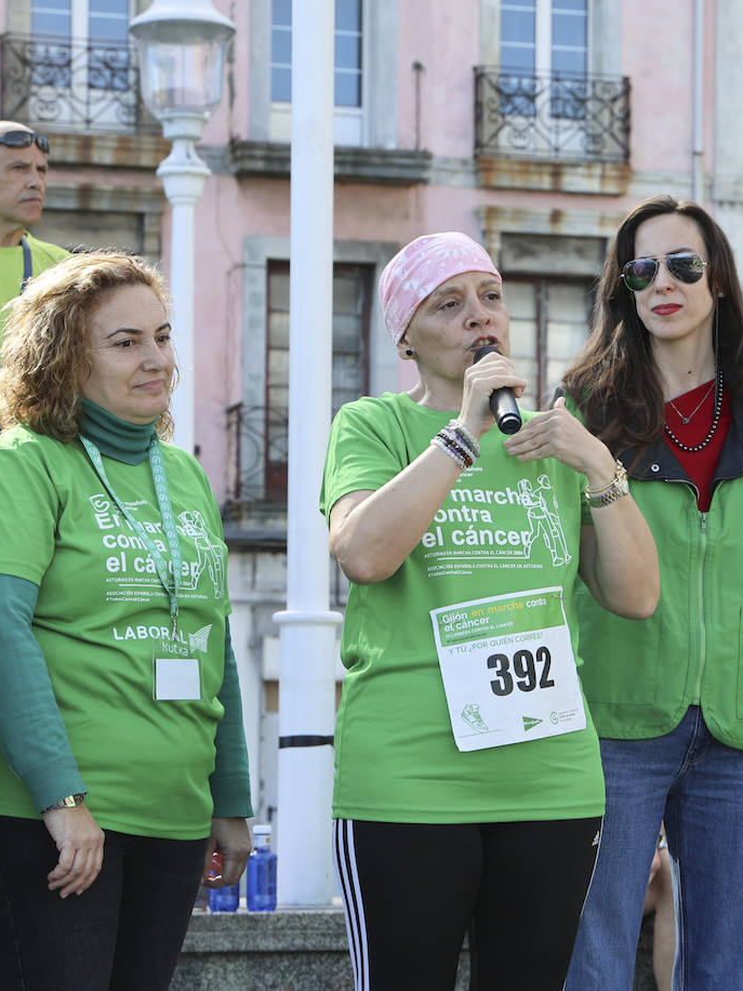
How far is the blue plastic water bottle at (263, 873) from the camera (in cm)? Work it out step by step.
Edges: (262, 824), (260, 911)
True span ≈ 28.4 cm
Apparent span = sqrt((262 - 260)^2 + (911 - 824)^2) = 87 px
Focal length ≈ 1990 px
Distance = focal length * true span / apparent span = 1990 * 28.4 / 87 = 649.6 cm
